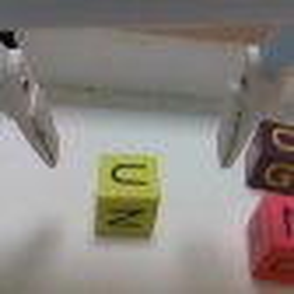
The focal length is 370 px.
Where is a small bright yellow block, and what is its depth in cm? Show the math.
Position in the image: (127, 194)
Edges: (127, 155), (127, 232)
Span in the image = 232 - 155 = 77 px
Physical span ≈ 4.5 cm
Distance = focal length * physical span / span in the image = 370 * 4.5 / 77 = 21.6 cm
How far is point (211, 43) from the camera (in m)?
0.296
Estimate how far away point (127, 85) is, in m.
0.321
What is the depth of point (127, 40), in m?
0.289
